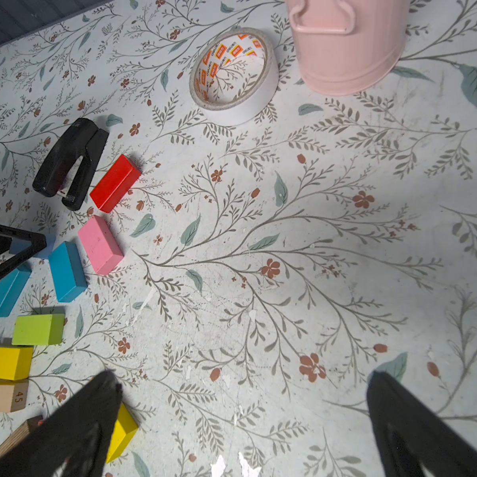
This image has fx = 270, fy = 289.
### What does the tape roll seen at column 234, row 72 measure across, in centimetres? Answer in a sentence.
The tape roll seen at column 234, row 72 is roughly 8.8 cm across.

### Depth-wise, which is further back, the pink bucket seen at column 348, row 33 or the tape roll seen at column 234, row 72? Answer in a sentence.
Of the pink bucket seen at column 348, row 33 and the tape roll seen at column 234, row 72, the camera is farther from the tape roll.

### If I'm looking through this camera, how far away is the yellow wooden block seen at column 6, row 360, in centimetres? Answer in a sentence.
The camera is separated from the yellow wooden block seen at column 6, row 360 by 29.6 cm.

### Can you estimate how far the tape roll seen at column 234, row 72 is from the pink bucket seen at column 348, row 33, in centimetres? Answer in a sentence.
Measured point to point, the pink bucket seen at column 348, row 33 and the tape roll seen at column 234, row 72 are 14.4 cm apart.

